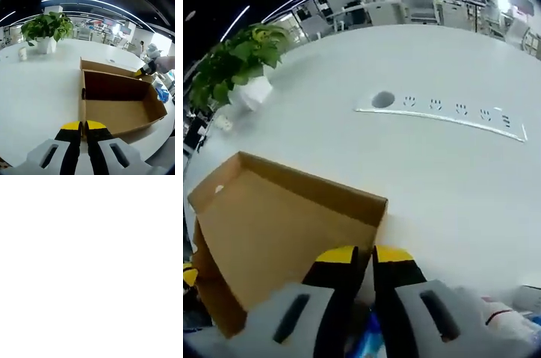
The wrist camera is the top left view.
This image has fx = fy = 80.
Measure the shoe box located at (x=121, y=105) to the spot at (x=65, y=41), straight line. 873 millimetres
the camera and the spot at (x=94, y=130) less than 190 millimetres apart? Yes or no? yes
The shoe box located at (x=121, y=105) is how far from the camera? 241 millimetres
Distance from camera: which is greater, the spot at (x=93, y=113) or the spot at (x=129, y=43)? the spot at (x=129, y=43)
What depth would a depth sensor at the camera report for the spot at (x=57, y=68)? 338 millimetres
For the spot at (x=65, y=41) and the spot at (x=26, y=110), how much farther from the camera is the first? 581 millimetres
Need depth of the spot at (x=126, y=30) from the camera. 2541 millimetres
